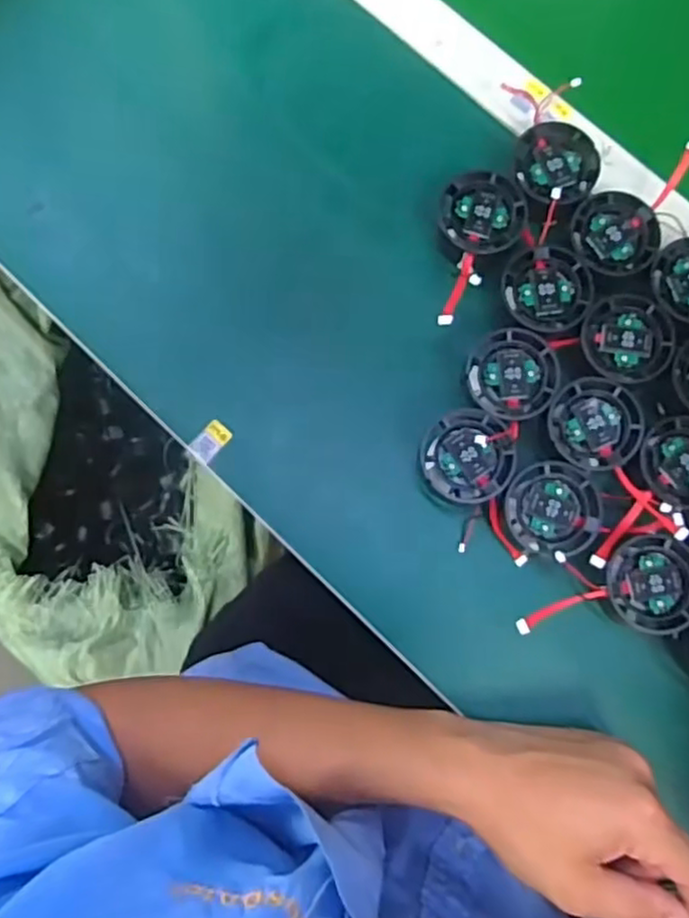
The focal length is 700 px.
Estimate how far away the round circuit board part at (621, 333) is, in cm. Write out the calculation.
Opposite edges: (579, 340), (676, 340)
Actual size ≈ 5.7 cm
Size in the image = 676 − 579 = 97 px
Distance from the camera = focal length × actual size / size in the image = 700 × 5.7 / 97 = 41.1 cm
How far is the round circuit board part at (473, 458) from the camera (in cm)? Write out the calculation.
Opposite edges: (418, 456), (516, 456)
Actual size ≈ 5.6 cm
Size in the image = 516 − 418 = 98 px
Distance from the camera = focal length × actual size / size in the image = 700 × 5.6 / 98 = 40.0 cm
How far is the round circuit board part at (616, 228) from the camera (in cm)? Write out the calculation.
Opposite edges: (570, 233), (660, 233)
Actual size ≈ 5.5 cm
Size in the image = 660 − 570 = 90 px
Distance from the camera = focal length × actual size / size in the image = 700 × 5.5 / 90 = 42.8 cm
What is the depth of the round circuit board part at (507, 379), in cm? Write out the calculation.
Opposite edges: (464, 373), (561, 373)
Actual size ≈ 5.6 cm
Size in the image = 561 − 464 = 97 px
Distance from the camera = focal length × actual size / size in the image = 700 × 5.6 / 97 = 40.4 cm
